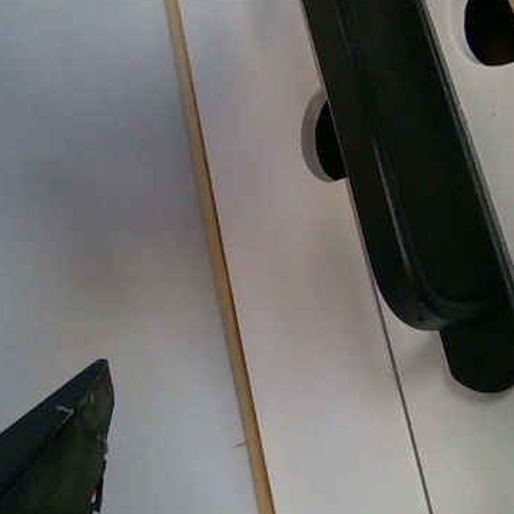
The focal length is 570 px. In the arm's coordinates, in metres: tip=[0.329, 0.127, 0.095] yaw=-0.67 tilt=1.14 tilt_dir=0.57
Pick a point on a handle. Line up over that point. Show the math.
Handle: at (420, 185)
Where the gripper would land: (42, 480)
Gap right in the image ≈ 0.050 m
Gap up in the image ≈ 0.071 m
Image right, in the arm's axes = (cos(yaw), sin(yaw)) = (cos(-0.67), sin(-0.67)) = (0.784, -0.621)
Image up, in the arm's axes = (-sin(yaw), cos(yaw)) = (0.621, 0.784)
Move = gap right × image right + gap up × image up = 0.050 × (0.784, -0.621) + 0.071 × (0.621, 0.784) = (0.083, 0.025) m
Goal = tip + move = (0.329, 0.127) + (0.083, 0.025) = (0.412, 0.152) m
Distance to move = √(0.083² + 0.025²) = 0.087 m
Lined up before the move (within 0.02 m)? 0.087 ≥ 0.02, so no
